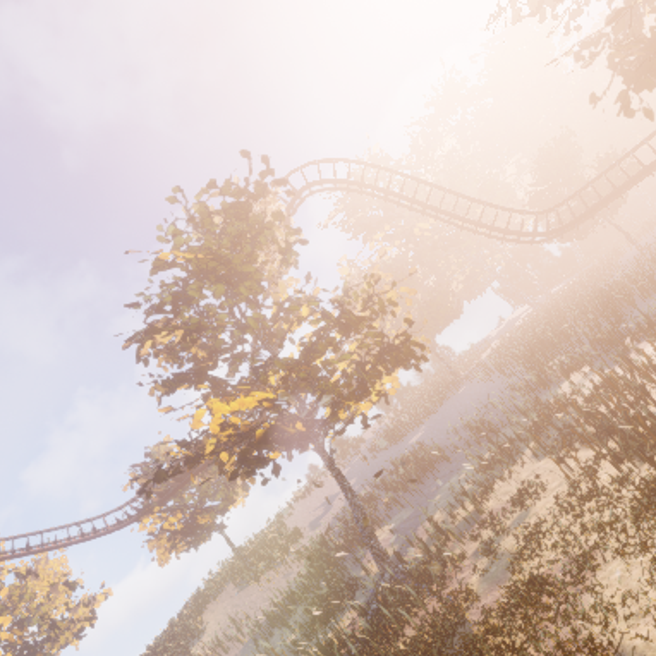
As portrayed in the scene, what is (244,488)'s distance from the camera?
140 ft

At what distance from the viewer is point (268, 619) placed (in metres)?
27.8

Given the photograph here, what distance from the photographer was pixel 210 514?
129ft

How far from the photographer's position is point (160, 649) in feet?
128

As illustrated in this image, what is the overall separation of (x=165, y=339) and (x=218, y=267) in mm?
3628

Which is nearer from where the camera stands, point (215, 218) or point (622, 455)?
point (622, 455)

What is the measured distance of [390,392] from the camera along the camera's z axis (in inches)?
943

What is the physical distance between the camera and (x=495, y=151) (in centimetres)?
6813

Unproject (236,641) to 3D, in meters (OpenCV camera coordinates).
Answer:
(-5.10, 17.33, 29.97)

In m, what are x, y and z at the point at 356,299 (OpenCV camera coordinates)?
(0.98, -0.99, 19.29)

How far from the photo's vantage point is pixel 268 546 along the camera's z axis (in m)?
42.5

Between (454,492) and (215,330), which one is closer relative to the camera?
(215,330)

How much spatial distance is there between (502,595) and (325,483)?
41.5m

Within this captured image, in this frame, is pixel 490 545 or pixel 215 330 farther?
pixel 215 330

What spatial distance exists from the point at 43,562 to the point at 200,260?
32954 millimetres

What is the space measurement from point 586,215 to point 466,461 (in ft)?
58.5

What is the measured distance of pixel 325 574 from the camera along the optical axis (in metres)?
26.1

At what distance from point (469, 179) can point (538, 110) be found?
17.6 metres

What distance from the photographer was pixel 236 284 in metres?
19.1

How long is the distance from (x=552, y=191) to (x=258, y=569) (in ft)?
123

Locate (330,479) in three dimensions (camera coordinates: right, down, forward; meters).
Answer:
(0.22, 14.75, 53.04)

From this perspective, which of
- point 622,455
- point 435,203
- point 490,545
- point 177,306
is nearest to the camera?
point 622,455

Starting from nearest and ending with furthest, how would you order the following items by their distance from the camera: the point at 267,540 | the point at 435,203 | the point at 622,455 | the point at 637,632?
the point at 637,632 < the point at 622,455 < the point at 267,540 < the point at 435,203
